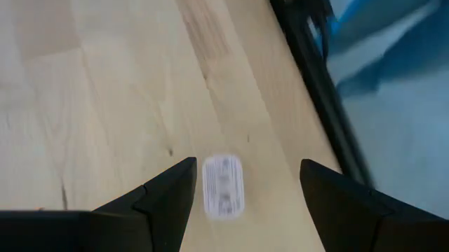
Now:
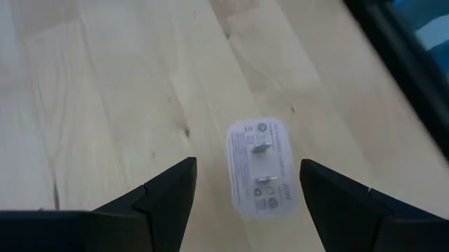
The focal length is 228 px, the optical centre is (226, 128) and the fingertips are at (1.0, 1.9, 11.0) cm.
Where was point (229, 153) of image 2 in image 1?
[203, 176]
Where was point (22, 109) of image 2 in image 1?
[29, 123]
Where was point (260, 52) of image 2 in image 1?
[229, 94]
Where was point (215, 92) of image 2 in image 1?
[193, 122]
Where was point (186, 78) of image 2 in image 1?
[172, 108]
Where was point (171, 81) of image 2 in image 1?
[159, 110]
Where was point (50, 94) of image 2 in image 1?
[55, 112]
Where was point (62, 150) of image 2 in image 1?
[68, 159]
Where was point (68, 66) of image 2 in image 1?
[70, 89]
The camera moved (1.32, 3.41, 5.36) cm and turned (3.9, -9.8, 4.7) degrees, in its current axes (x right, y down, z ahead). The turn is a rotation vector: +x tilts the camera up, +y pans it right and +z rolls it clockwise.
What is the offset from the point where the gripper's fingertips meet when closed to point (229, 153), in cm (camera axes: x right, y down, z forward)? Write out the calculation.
Same point in image 1: (203, 176)
Lens distortion: small
Without the rotation = (203, 176) rotated by (-3.9, 9.8, -4.7) degrees = (247, 193)
Parallax in y = 193 - 153 = 40 px
Pixels from centre = 193 - 128 = 65 px
Depth = (focal length * move down - pixels from centre * move ahead) / parallax = (228 * 3.41 - 65 * 5.36) / 40 = (777.48 - 348.4) / 40 = 429.08 / 40 = 10.7 cm
Right of the camera = (x - centre x) * depth / focal length = (229 - 226) * 10.7 / 228 = 0.1 cm
Down from the camera = (y - centre y) * depth / focal length = (153 - 128) * 10.7 / 228 = 1.2 cm
Offset = (right, down, depth) - fingertips = (0.1, 1.2, 10.7) - (1.0, 1.9, 11.0) = (-0.9, -0.7, -0.3) cm
Would closing now pinch that exact spot? yes
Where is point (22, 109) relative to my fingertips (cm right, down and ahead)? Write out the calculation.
Same point in image 1: (29, 123)
Lens distortion: small
Without the rotation = (29, 123) rotated by (-3.9, 9.8, -4.7) degrees = (89, 151)
Parallax in x = 89 - 22 = 67 px
Pixels from centre = 89 - 226 = -137 px
Depth = (focal length * move right - pixels from centre * move ahead) / parallax = (228 * 1.32 - (-137) * 5.36) / 67 = (300.96 - (-734.32)) / 67 = 1035.28 / 67 = 15.5 cm
Right of the camera ~ -14.1 cm
Down from the camera ~ -1.3 cm
Offset = (right, down, depth) - fingertips = (-14.1, -1.3, 15.5) - (1.0, 1.9, 11.0) = (-15.1, -3.2, 4.5) cm
Would closing now pinch that exact spot? no
